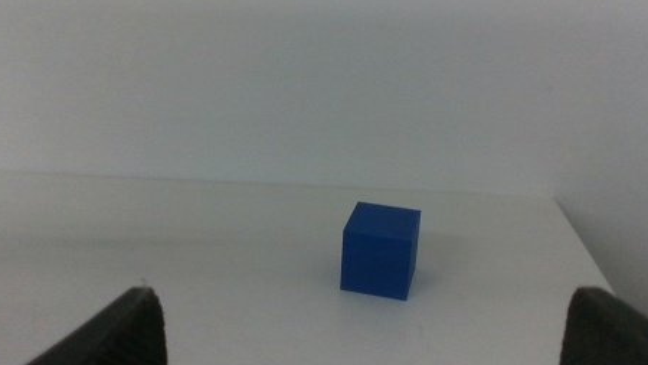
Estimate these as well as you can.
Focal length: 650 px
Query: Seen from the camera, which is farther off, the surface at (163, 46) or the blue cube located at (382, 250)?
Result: surface at (163, 46)
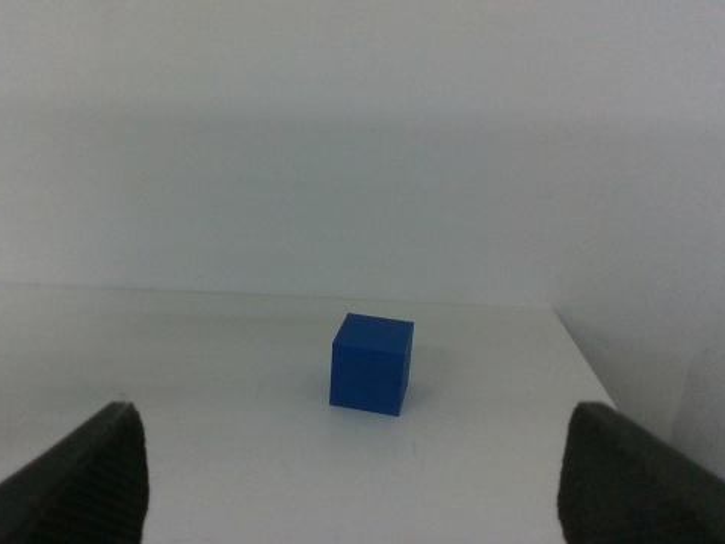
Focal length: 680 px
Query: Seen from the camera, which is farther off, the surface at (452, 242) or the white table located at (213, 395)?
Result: surface at (452, 242)
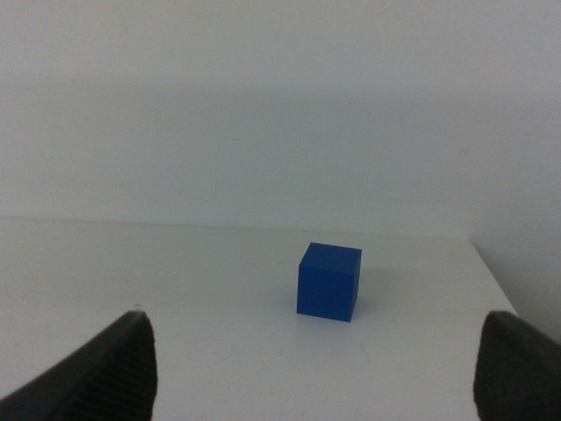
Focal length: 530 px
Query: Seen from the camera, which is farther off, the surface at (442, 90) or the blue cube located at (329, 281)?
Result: surface at (442, 90)
